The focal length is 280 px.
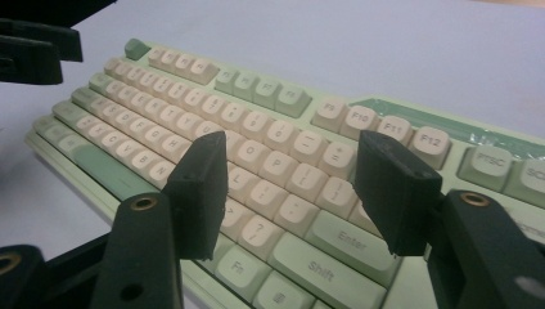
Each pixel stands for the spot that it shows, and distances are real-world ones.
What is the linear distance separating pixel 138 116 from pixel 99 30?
0.28m

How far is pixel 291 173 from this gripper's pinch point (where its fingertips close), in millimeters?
42

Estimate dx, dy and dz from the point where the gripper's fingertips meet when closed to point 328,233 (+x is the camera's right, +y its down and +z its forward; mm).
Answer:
(17, 30, 17)

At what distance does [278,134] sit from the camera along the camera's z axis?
0.17m

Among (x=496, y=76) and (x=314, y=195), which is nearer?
(x=314, y=195)

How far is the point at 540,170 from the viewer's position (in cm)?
12.0

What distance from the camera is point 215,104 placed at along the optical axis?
7.60 inches

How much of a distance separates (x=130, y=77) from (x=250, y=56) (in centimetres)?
11.6

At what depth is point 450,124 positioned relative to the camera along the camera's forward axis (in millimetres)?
151

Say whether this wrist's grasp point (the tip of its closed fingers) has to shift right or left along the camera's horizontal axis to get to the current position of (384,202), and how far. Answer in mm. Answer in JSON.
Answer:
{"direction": "right", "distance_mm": 26}

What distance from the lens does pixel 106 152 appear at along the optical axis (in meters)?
0.20

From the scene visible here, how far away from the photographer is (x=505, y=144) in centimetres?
13.7

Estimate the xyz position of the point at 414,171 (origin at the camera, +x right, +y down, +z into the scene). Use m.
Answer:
(0.039, 0.005, 0.076)

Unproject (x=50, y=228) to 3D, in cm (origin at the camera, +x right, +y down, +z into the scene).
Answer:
(-15.7, 5.3, 19.7)

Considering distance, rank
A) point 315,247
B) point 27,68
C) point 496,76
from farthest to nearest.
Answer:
point 496,76
point 27,68
point 315,247

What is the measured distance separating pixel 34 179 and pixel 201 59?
0.557 ft

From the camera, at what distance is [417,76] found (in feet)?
0.74

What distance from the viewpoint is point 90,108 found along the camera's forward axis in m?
0.23

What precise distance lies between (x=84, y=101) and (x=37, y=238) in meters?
0.11

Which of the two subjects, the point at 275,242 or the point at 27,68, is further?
the point at 27,68

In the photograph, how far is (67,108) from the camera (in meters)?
0.23

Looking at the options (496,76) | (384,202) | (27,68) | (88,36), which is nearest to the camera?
(384,202)

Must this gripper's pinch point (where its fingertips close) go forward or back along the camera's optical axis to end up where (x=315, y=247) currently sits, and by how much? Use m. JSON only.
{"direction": "forward", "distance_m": 0.018}

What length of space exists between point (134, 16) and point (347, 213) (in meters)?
0.42

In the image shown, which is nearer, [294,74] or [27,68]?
[27,68]

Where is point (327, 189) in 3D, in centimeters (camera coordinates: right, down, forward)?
(2.8, 1.8, 14.2)

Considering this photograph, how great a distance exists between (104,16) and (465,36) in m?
0.47
